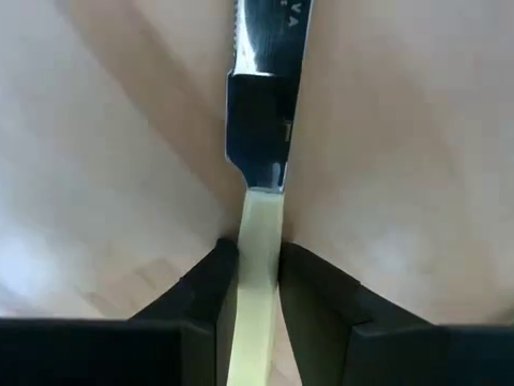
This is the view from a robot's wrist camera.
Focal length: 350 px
[INFO] fingers-to-shiny serrated blade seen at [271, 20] vertical offset, gripper frame: Up 6.4cm
[INFO] claw alignment to the cream handle: Left 0.2cm, up 1.3cm
